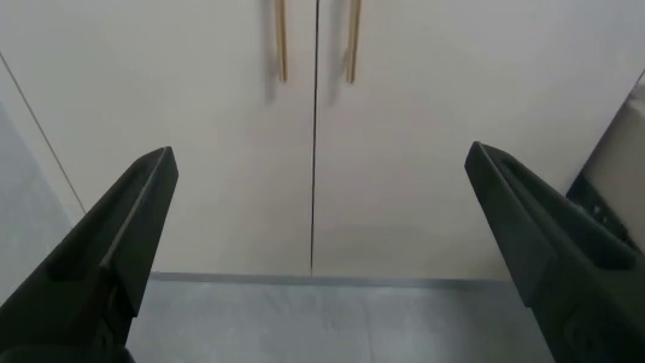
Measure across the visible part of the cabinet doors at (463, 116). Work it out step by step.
Actual size ≈ 39.9 cm
Edge pixels: (318, 116), (614, 116)
Apparent size = 614 − 318 = 296 px
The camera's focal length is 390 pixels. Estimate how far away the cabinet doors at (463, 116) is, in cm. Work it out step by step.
Depth = focal length × actual size ÷ apparent size = 390 × 39.9 ÷ 296 = 52.6 cm
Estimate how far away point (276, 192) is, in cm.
61.9
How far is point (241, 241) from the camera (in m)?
0.711
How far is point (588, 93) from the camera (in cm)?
49.4
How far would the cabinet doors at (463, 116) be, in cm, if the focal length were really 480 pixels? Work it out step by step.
Depth = focal length × actual size ÷ apparent size = 480 × 39.9 ÷ 296 = 64.7 cm
